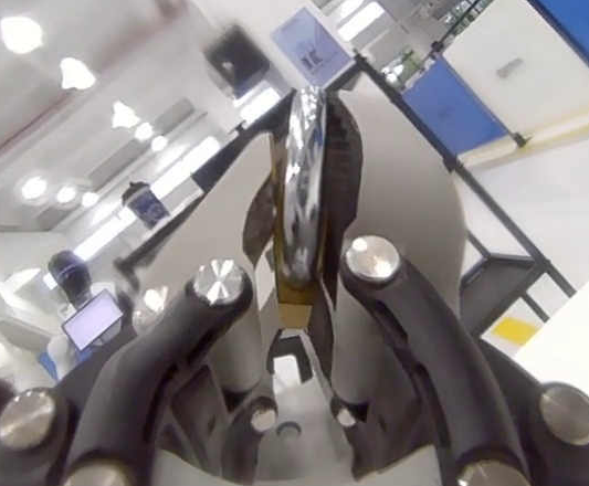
Out of point column 2, row 70 and point column 154, row 60, which is closer in?
=> point column 2, row 70
How far back from the lens is point column 80, row 106 (metres)? Round it. Just the number.
=> 4.9
Report the depth value at point column 37, row 182. In metres, please. Round it. Just the number.
=> 5.7
At what distance from the camera does point column 146, row 162 appear (metres)? Round it. Just the number.
=> 6.1
What depth would a depth sensor at the camera report for point column 536, row 109 (metres)? Round it. Just the number.
=> 3.4
distance camera point column 549, row 53
In metres, please. Round it. Just the number.
=> 2.9
